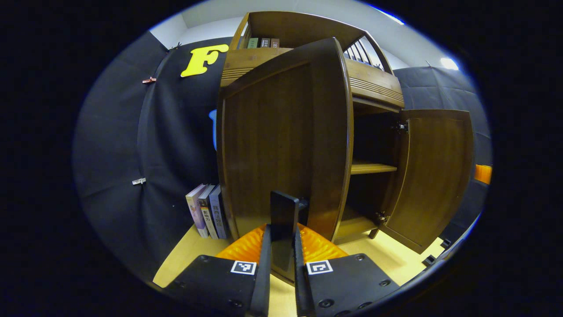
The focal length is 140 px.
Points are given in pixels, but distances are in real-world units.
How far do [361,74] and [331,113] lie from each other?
34.9cm

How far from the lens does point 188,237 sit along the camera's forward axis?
460 mm

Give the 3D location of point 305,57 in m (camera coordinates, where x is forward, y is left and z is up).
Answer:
(0.125, -0.030, 0.143)

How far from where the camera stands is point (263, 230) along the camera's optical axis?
4.79 inches

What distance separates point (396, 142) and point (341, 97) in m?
0.428

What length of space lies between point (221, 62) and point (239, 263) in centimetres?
98.4

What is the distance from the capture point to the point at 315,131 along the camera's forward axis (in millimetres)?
141

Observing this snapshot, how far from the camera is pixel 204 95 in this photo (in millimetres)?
630

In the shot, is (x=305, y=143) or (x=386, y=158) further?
(x=386, y=158)

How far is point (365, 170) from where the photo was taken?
366 mm

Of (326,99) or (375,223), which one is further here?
(375,223)

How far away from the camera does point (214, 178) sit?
0.739 m

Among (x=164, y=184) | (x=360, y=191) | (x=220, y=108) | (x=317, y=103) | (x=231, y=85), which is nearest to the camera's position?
(x=317, y=103)

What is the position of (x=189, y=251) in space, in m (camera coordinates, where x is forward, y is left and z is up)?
(0.369, 0.378, -0.423)

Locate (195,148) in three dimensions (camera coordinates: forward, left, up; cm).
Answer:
(68.7, 47.8, 7.8)

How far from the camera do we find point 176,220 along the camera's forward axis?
2.380 feet

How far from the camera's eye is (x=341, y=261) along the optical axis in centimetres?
6.2

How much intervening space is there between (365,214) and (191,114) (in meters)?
1.071

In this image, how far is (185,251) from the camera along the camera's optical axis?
35.4 cm

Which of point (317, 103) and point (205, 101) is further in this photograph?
point (205, 101)

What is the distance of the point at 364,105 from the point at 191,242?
90.5cm

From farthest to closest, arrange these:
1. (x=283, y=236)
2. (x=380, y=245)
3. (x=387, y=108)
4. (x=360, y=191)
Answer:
(x=360, y=191)
(x=380, y=245)
(x=387, y=108)
(x=283, y=236)
